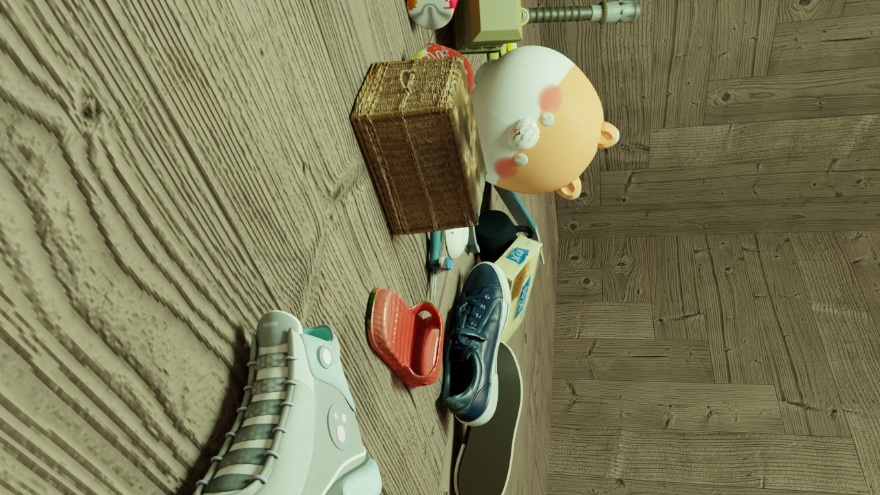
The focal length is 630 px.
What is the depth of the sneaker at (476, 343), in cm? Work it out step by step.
Opposite edges: (486, 262), (464, 424)
Real size parallel to the image plane ≈ 27.5 cm
Size in the image = sqrt((486 - 464)^2 + (424 - 262)^2) = 163 px
Depth = focal length * real size / size in the image = 630 * 27.5 / 163 = 106.3 cm
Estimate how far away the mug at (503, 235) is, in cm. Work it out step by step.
Opposite edges: (475, 233), (534, 233)
Real size parallel to the image plane ≈ 12.4 cm
Size in the image = 534 - 475 = 59 px
Depth = focal length * real size / size in the image = 630 * 12.4 / 59 = 132.4 cm
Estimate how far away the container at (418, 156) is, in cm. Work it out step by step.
Opposite edges: (417, 59), (417, 233)
Real size parallel to the image plane ≈ 21.0 cm
Size in the image = 233 - 59 = 174 px
Depth = focal length * real size / size in the image = 630 * 21.0 / 174 = 76.0 cm
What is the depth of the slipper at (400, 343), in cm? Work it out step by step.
Opposite edges: (374, 289), (432, 383)
Real size parallel to the image plane ≈ 14.3 cm
Size in the image = sqrt((432 - 374)^2 + (383 - 289)^2) = 110 px
Depth = focal length * real size / size in the image = 630 * 14.3 / 110 = 81.9 cm
